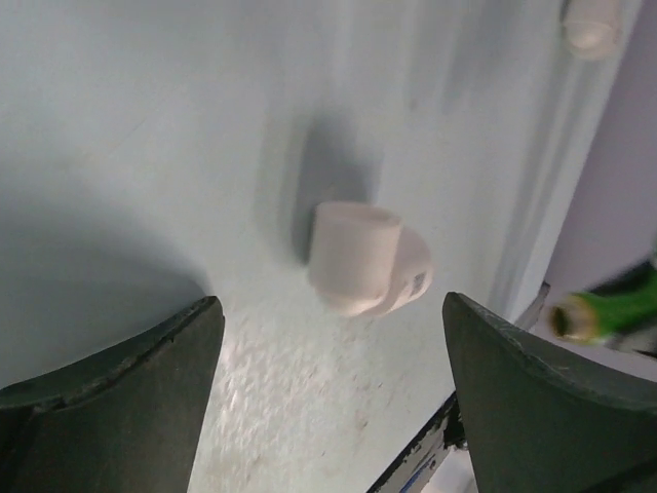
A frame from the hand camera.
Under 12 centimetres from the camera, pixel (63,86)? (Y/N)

Y

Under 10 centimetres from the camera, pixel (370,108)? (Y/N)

N

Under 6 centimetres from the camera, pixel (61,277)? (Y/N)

N

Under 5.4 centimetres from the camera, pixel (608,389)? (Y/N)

N

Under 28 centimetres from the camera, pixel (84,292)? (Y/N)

Y

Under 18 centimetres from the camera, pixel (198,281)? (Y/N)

Y

